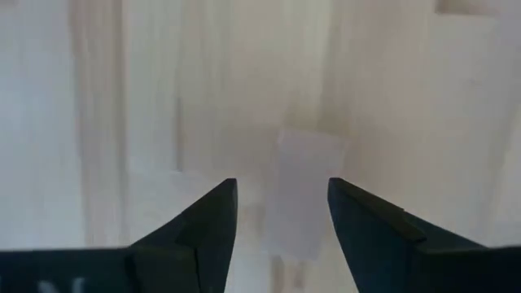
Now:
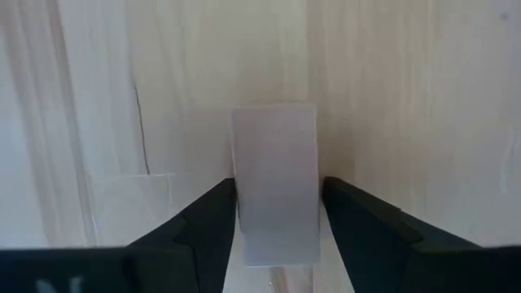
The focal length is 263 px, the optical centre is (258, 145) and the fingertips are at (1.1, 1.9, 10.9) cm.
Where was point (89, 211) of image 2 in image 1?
[125, 203]
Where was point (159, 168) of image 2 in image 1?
[191, 168]
